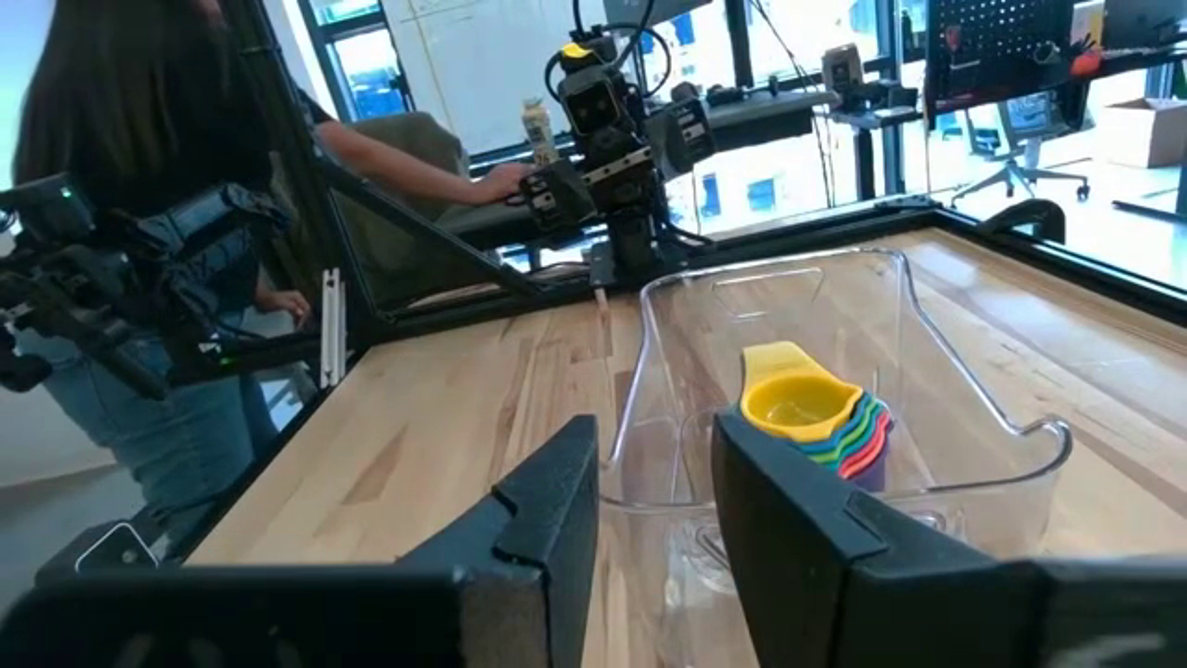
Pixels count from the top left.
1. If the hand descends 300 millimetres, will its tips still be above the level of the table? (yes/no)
No.
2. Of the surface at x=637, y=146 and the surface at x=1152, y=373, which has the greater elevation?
The surface at x=637, y=146.
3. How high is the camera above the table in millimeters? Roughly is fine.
248 millimetres.
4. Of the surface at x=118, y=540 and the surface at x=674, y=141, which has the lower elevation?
The surface at x=118, y=540.
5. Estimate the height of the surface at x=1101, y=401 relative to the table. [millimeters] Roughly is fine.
0 millimetres.
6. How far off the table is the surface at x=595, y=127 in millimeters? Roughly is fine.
204 millimetres.
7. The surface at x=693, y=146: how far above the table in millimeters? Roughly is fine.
170 millimetres.
